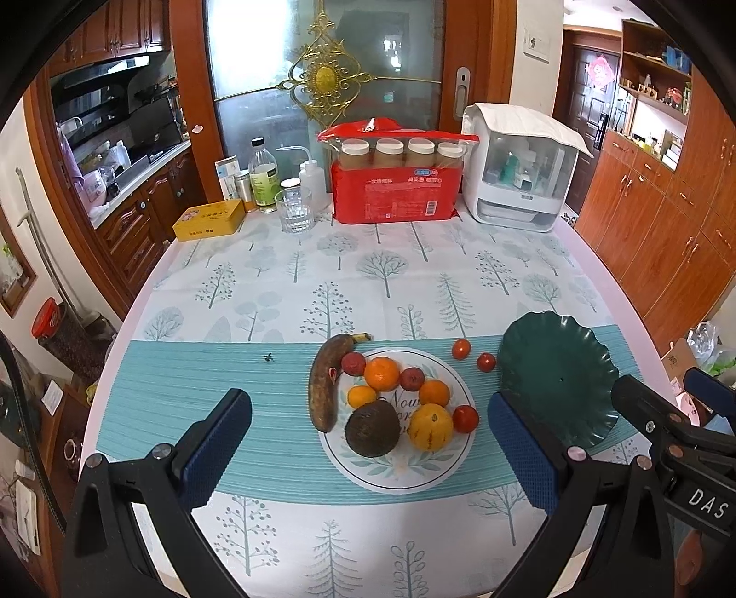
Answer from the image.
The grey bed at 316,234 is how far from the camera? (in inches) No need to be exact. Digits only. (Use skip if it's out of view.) skip
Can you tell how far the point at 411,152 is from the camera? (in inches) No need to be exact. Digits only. 20
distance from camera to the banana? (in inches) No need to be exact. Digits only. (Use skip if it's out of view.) 13
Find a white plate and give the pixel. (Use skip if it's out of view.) 427,478
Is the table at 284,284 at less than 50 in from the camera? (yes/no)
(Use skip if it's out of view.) yes
